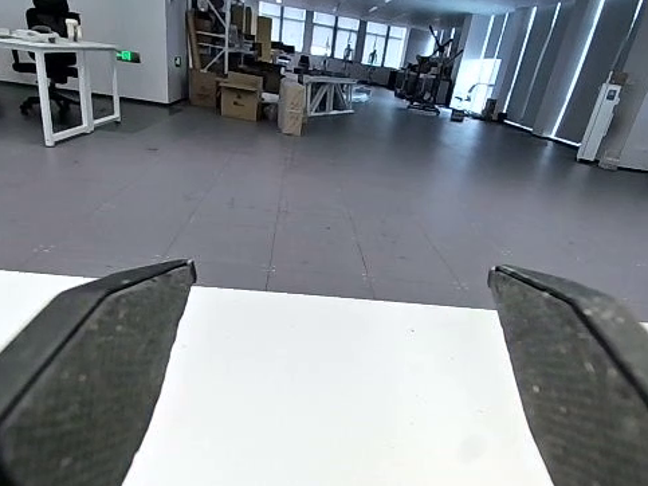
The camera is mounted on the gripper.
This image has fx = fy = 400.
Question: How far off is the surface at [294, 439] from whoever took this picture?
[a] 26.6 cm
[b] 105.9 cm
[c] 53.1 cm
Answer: [a] 26.6 cm

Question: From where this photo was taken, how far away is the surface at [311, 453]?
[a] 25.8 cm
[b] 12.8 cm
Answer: [a] 25.8 cm

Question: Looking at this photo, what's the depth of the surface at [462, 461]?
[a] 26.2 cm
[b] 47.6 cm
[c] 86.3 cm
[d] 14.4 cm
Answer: [a] 26.2 cm

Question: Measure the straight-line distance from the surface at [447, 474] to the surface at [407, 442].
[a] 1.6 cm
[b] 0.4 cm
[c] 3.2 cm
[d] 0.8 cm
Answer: [c] 3.2 cm

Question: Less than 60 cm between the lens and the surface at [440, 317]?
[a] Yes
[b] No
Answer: [a] Yes

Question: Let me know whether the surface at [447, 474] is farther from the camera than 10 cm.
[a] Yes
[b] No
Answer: [a] Yes

